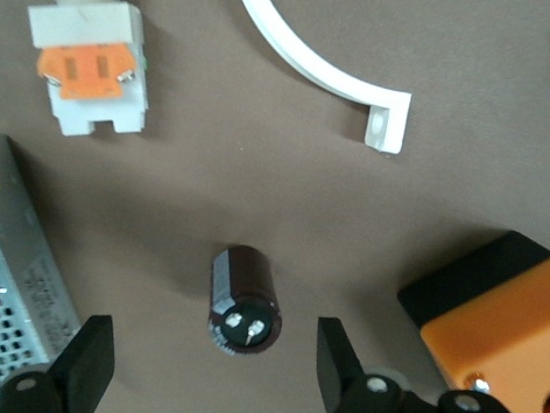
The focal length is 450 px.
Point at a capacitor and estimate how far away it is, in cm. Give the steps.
Position in the image: (245, 321)
Opposite edges: (211, 299), (276, 299)
Size in the image = 276 - 211 = 65 px
True size ≈ 2.6 cm
Depth = focal length · true size / size in the image = 450 · 2.6 / 65 = 18.0 cm
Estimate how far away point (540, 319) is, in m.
0.183
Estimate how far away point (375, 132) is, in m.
0.189
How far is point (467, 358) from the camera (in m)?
0.186
